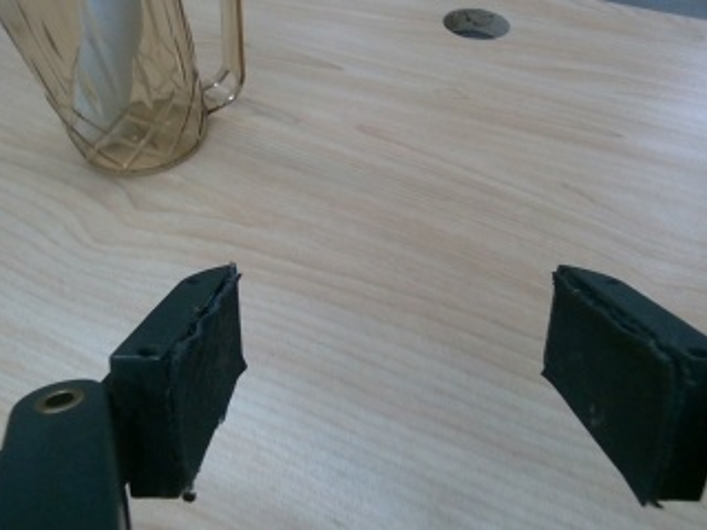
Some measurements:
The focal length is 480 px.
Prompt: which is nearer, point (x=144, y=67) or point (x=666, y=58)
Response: Point (x=144, y=67) is in front.

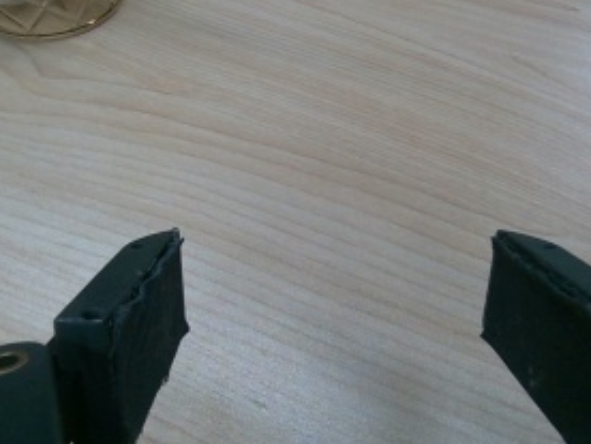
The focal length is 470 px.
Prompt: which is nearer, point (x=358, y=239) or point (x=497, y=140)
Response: Point (x=358, y=239) is in front.

